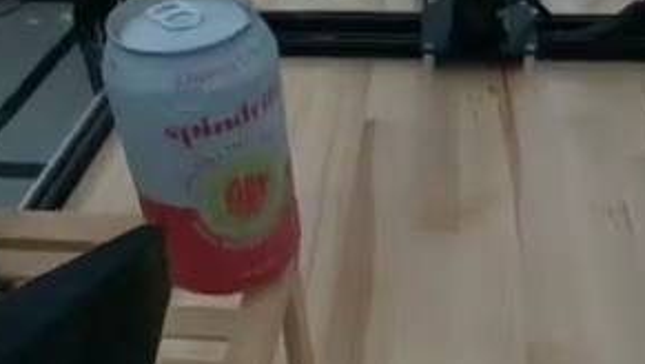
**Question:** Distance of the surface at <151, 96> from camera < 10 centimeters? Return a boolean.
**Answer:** false

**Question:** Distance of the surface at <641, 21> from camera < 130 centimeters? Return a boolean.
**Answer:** true

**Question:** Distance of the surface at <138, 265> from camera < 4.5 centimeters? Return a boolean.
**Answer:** false

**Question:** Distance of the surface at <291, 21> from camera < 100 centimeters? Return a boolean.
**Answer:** true

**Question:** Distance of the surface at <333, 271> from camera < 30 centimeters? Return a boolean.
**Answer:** false

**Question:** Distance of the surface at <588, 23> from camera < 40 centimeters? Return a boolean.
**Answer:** false

